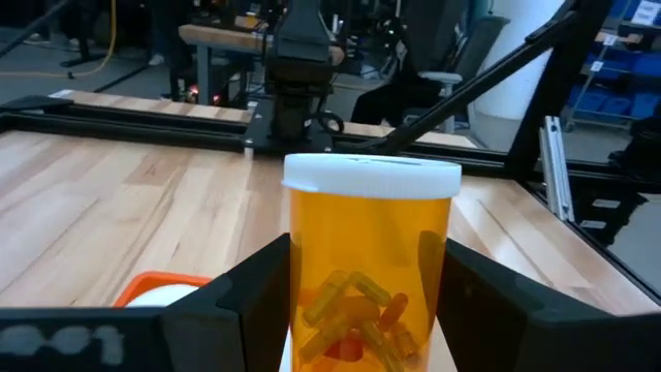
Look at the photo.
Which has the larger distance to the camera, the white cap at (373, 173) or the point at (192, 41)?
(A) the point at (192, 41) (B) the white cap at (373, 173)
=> (A)
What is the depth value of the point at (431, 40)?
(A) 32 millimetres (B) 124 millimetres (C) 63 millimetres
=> (B)
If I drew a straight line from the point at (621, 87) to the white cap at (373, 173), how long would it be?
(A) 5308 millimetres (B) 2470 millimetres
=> (A)
